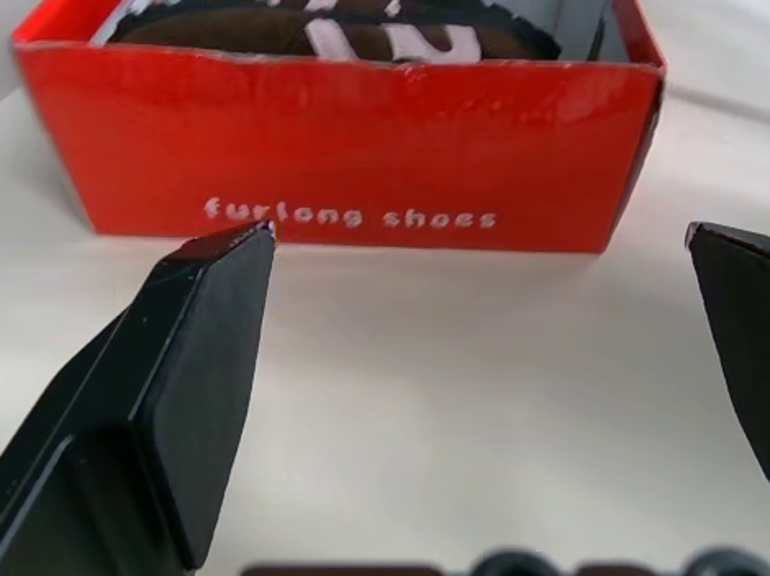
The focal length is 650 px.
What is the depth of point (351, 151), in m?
0.21
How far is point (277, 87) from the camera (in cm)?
19.5
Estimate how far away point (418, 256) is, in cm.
23.9
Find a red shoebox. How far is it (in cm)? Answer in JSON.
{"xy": [493, 154], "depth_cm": 21.2}
